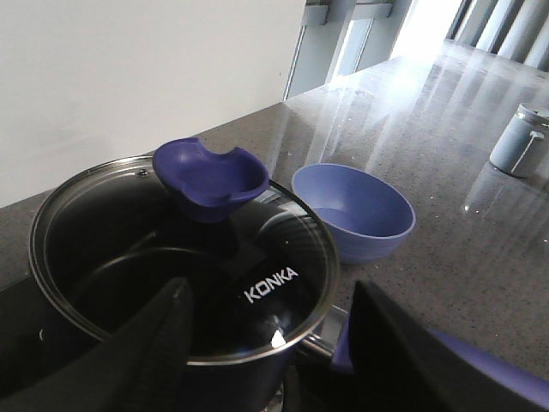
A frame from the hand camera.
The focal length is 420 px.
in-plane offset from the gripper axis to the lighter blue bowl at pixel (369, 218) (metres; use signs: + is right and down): 0.13, 0.16
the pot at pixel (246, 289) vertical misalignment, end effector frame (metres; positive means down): 0.05
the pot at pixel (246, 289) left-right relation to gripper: left
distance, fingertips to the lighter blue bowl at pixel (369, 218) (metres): 0.45
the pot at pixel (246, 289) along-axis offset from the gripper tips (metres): 0.08
